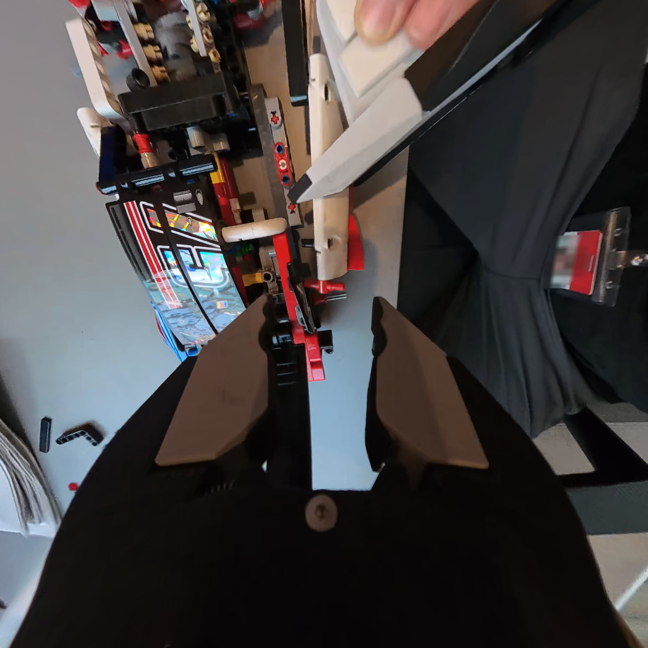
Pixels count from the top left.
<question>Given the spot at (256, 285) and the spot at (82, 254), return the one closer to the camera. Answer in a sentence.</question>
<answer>The closer one is the spot at (256, 285).</answer>
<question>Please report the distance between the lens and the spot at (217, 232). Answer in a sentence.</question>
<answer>Its depth is about 138 millimetres.</answer>
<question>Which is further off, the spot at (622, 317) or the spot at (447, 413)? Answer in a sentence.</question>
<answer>That would be the spot at (622, 317).</answer>
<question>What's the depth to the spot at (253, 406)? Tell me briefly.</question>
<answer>75 millimetres, roughly.</answer>
